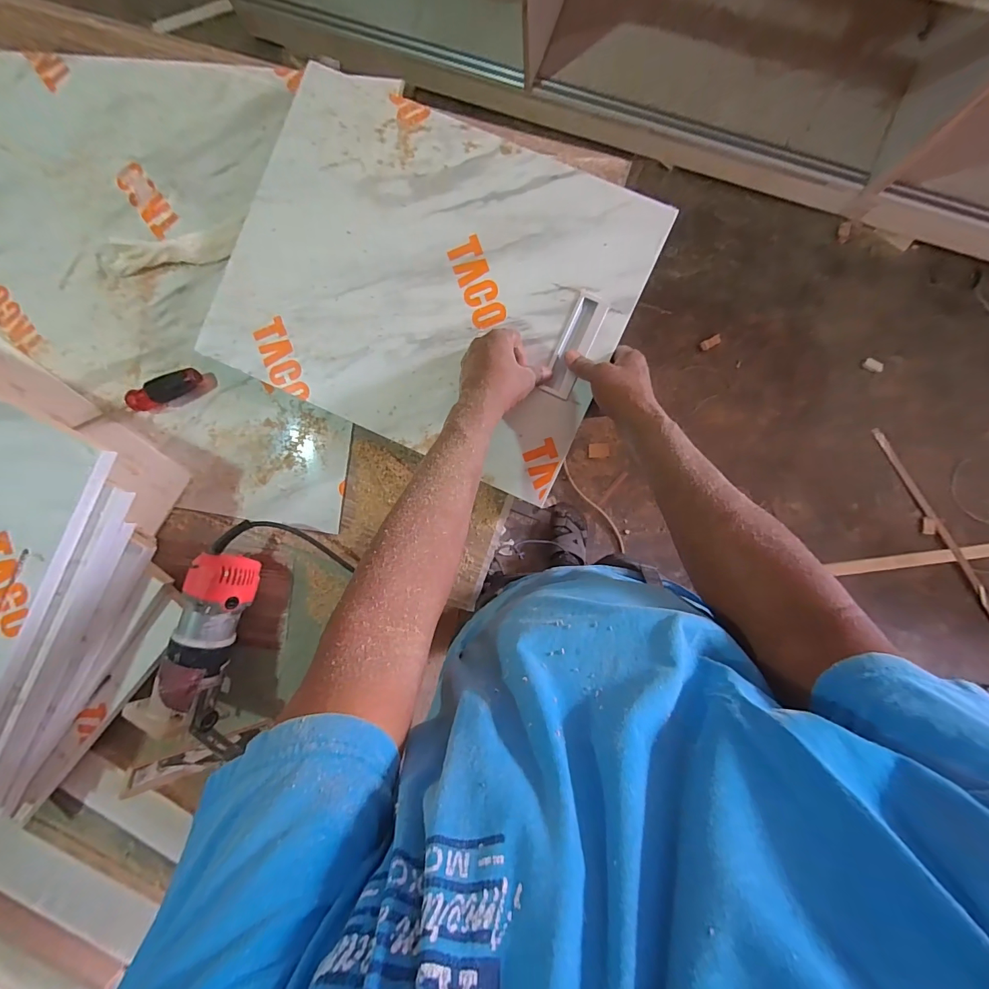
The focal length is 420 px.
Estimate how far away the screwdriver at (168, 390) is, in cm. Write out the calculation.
Edge pixels: (127, 408), (201, 373)
Actual span across the view ≈ 11.3 cm
Span in pixels = sqrt((201 - 127)^2 + (408 - 373)^2) = 82 px
Depth = focal length * actual span / span in pixels = 420 * 11.3 / 82 = 57.9 cm
